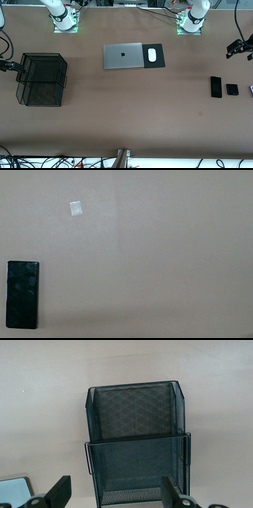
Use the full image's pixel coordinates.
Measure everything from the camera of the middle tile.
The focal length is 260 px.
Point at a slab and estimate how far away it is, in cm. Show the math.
Pixel: (23, 294)
Opposite edges: (21, 328), (23, 261)
Size in the image = sqrt((23 - 21)^2 + (328 - 261)^2) = 67 px
Real size ≈ 15.6 cm
Depth = focal length * real size / size in the image = 260 * 15.6 / 67 = 60.5 cm
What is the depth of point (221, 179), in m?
0.586
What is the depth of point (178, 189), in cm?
58.7
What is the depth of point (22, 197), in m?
0.585
